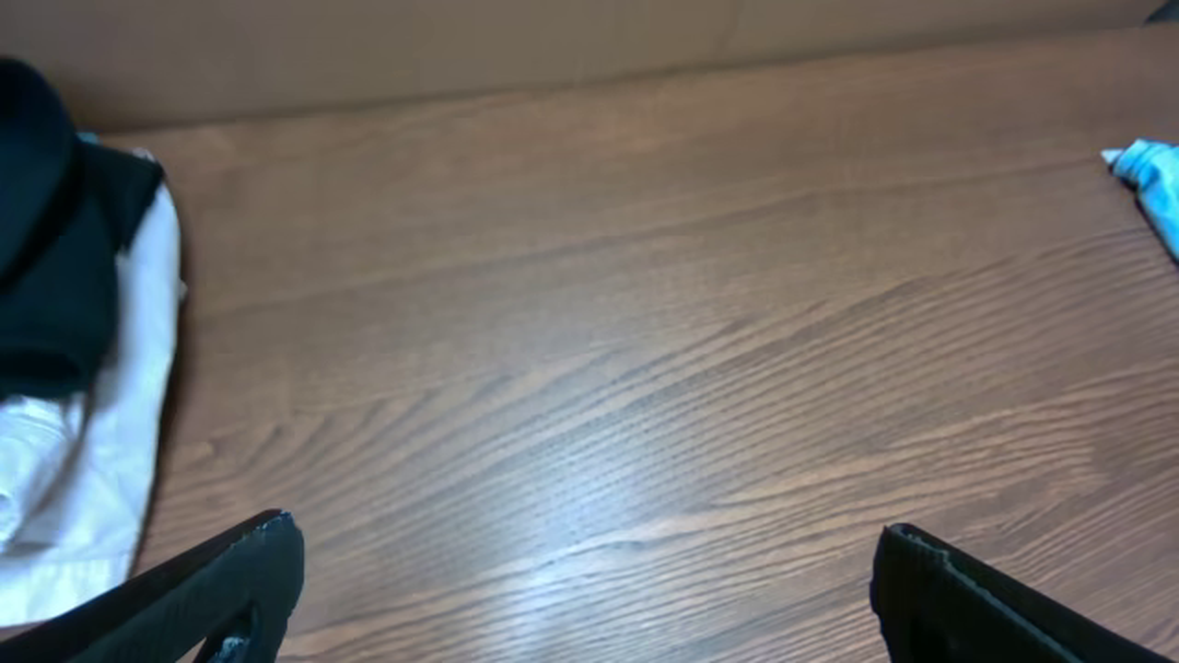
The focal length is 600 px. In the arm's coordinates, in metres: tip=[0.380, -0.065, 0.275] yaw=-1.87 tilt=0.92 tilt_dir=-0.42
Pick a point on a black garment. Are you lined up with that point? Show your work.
Black garment: at (76, 185)
Spot straight below the gripper: (510, 601)
Offset right in the image: about -0.241 m
Offset up in the image: about 0.188 m
Image right, in the arm's axes = (cos(yaw), sin(yaw)) = (cos(-1.87), sin(-1.87)) = (-0.295, -0.956)
Image up, in the arm's axes = (-sin(yaw), cos(yaw)) = (0.956, -0.295)
Move = offset right * image right + offset up * image up = -0.241 * (-0.295, -0.956) + 0.188 * (0.956, -0.295) = (0.251, 0.175) m
Target = tip + move = (0.380, -0.065) + (0.251, 0.175) = (0.631, 0.110) m
Length of the move = sqrt(0.251^2 + 0.175^2) = 0.306 m
Lined up (within 0.02 m)? 0.306 >= 0.02, so no
